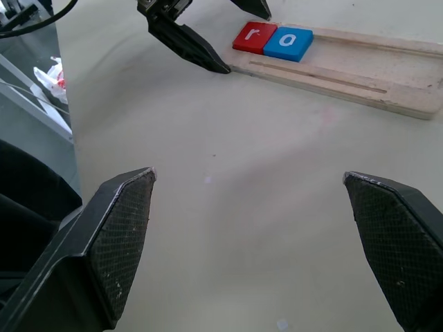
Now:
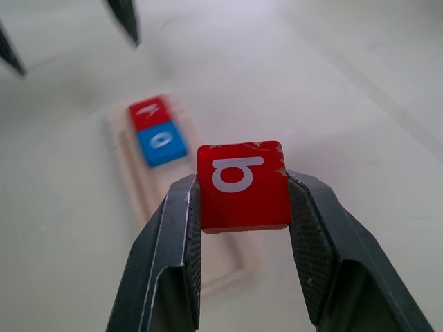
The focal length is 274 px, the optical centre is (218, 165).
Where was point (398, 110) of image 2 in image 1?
out of view
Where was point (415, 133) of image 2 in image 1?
out of view
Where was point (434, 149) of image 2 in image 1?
out of view
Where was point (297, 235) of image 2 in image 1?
on the gripper
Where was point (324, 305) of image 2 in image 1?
on the gripper
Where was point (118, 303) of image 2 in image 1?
on the gripper
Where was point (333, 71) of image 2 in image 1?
out of view
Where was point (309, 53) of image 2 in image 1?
out of view
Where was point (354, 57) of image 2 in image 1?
out of view
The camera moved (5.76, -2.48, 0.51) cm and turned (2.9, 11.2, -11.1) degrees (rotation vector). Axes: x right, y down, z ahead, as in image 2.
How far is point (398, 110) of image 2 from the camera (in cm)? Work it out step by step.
Same point in image 1: out of view, so can't triangulate
Depth ≈ 22.8 cm
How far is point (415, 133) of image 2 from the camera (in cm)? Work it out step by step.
Same point in image 1: out of view, so can't triangulate
Depth ≈ 21.4 cm
